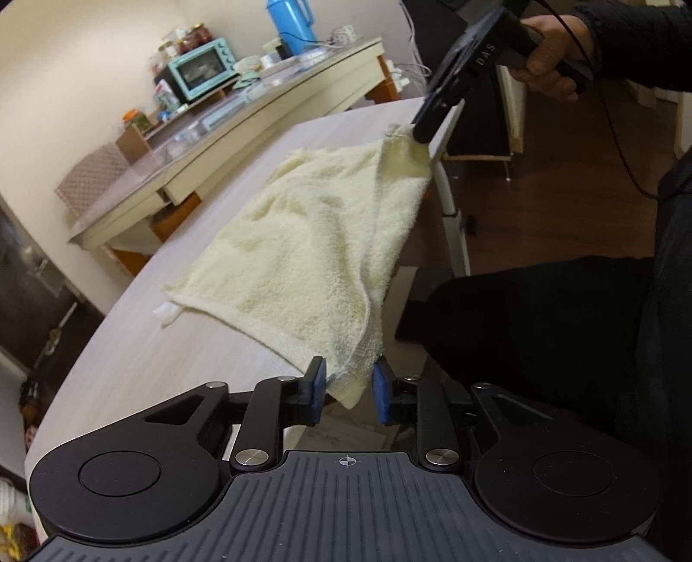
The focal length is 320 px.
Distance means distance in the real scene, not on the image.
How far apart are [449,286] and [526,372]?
0.147 metres

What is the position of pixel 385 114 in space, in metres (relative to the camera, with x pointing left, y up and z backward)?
(-0.058, 0.252, -0.431)

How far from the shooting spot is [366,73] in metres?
0.849

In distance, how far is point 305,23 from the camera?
90.6 cm

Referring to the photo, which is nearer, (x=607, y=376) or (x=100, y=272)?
(x=607, y=376)

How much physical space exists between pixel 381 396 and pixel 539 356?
0.817 ft

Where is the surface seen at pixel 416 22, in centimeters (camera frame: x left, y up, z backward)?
(-25.0, 93.1, -84.8)

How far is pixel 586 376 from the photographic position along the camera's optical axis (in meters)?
0.240

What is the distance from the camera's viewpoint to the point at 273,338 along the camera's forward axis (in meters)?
0.213

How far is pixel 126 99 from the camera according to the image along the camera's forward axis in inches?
52.53

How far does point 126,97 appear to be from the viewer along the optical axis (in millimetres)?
1327

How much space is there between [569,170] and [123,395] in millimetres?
1633

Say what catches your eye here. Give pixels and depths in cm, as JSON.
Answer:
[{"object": "teal toaster oven", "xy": [200, 68], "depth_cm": 146.3}, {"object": "light wooden table", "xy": [172, 354], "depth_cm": 25.1}, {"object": "long cream counter", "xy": [267, 108], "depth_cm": 56.7}, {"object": "blue flask", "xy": [290, 19], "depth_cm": 87.6}, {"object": "pale yellow towel", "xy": [312, 241], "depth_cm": 25.8}]

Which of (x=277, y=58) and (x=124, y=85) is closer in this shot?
(x=277, y=58)

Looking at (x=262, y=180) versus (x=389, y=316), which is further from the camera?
(x=389, y=316)

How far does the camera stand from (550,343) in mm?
272

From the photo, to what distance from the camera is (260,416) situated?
0.079 meters
